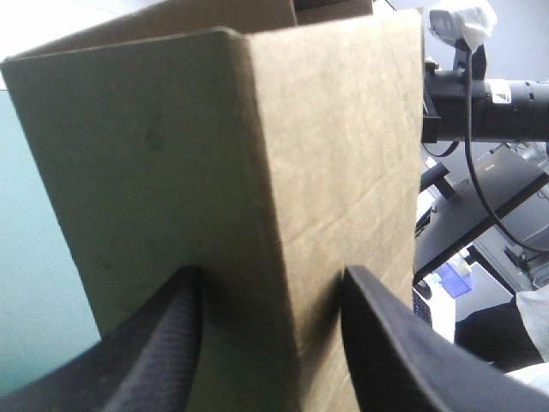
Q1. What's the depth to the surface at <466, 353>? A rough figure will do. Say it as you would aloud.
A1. Eight centimetres

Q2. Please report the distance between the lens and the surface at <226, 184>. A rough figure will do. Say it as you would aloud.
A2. Ten centimetres

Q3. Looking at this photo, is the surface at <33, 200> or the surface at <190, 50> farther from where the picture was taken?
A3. The surface at <33, 200>

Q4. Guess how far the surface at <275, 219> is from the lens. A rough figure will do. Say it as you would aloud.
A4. Nine centimetres

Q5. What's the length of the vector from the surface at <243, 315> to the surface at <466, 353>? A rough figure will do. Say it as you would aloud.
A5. Five centimetres

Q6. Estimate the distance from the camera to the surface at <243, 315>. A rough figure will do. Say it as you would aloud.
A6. Eleven centimetres

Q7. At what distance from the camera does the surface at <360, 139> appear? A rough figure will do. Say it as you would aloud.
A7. Thirteen centimetres

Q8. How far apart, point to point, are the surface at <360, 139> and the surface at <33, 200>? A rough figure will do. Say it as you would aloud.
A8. Forty-six centimetres

